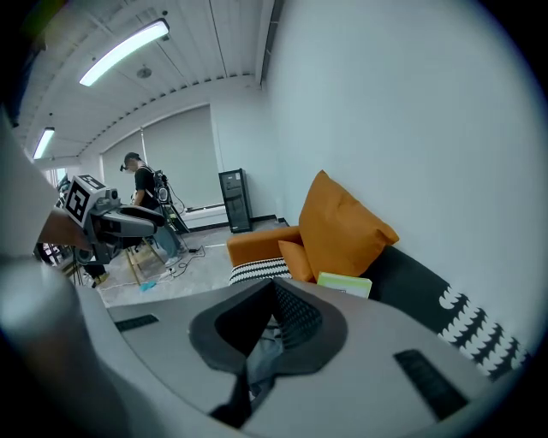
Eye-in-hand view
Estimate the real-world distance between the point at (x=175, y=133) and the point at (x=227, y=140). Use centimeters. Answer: Looks like 118.8cm.
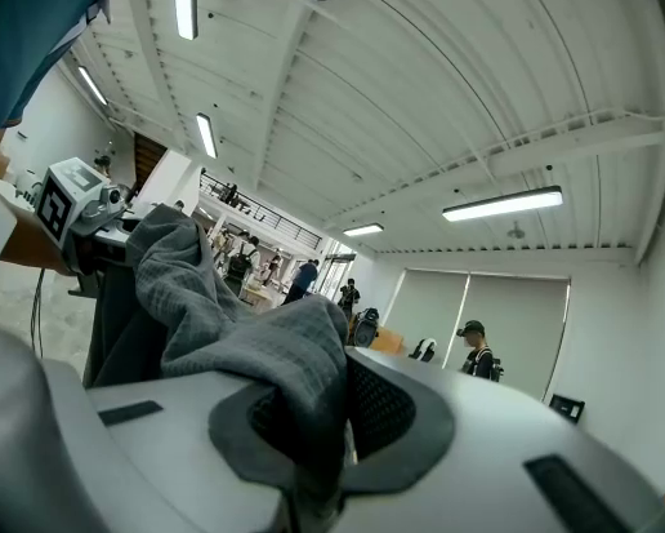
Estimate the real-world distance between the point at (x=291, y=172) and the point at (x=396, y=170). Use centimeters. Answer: Looks like 198.8cm.
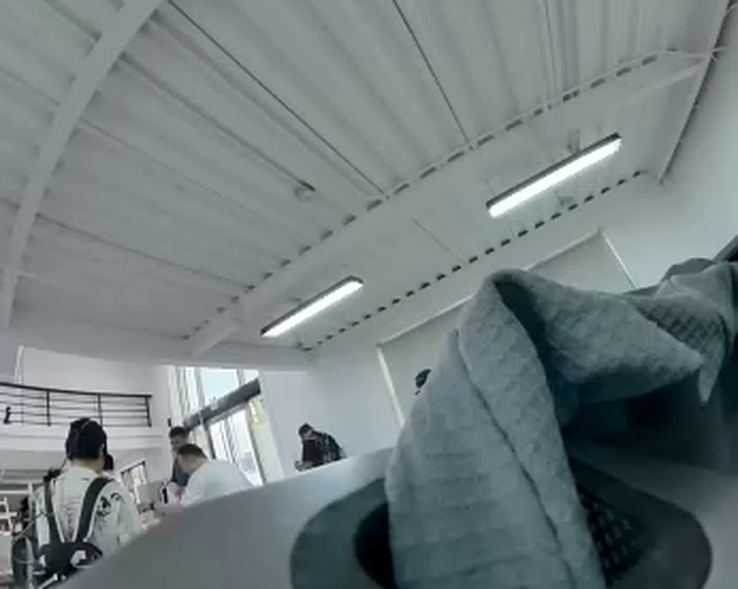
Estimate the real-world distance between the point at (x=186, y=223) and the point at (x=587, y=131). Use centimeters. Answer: Looks like 345.9cm.
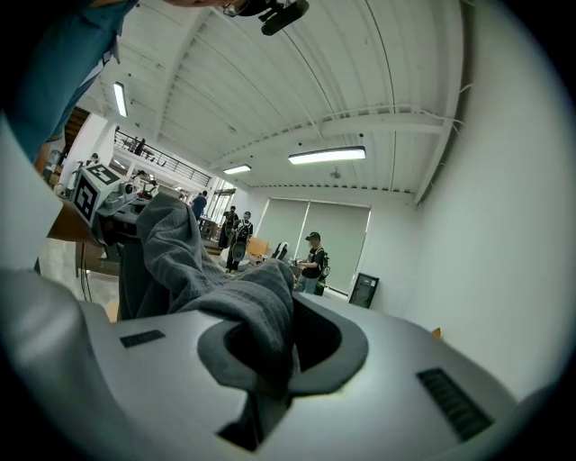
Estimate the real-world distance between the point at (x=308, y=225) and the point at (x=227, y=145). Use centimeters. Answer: Looks like 300.7cm.
